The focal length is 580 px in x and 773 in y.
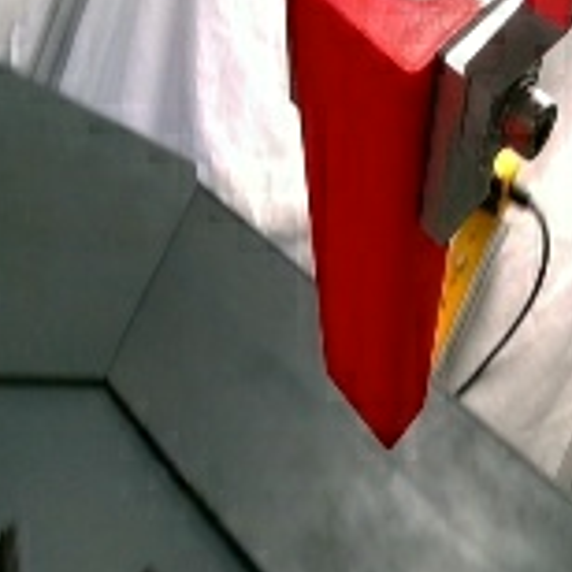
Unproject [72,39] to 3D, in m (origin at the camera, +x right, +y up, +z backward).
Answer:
(-0.349, 0.306, -0.983)

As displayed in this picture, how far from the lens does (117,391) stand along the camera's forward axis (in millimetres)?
548

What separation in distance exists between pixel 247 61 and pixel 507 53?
72.3cm

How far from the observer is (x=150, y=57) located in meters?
0.88

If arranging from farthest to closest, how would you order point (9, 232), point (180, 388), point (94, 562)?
point (180, 388), point (9, 232), point (94, 562)

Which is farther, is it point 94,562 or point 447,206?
point 94,562

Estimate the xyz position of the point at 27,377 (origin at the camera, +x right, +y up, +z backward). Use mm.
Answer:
(-208, -55, -496)

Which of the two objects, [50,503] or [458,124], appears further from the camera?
[50,503]

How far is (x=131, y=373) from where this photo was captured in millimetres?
557

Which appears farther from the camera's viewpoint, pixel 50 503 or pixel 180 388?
pixel 180 388

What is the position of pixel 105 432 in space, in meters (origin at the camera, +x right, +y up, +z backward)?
(-0.149, -0.092, -0.508)

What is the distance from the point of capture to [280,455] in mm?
497

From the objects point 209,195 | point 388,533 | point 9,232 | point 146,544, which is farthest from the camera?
point 209,195

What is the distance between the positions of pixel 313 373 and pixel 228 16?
1.479 feet

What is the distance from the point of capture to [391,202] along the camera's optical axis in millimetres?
128

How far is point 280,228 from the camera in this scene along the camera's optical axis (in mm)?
715

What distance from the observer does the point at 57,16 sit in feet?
3.21

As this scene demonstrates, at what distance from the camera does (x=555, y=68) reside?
60.5 cm

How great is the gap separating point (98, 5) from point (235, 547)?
75.0 centimetres

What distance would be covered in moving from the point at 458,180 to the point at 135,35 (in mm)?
871

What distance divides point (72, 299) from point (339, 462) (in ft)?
0.86

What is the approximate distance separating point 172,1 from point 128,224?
14.82 inches

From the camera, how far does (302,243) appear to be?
27.50 inches
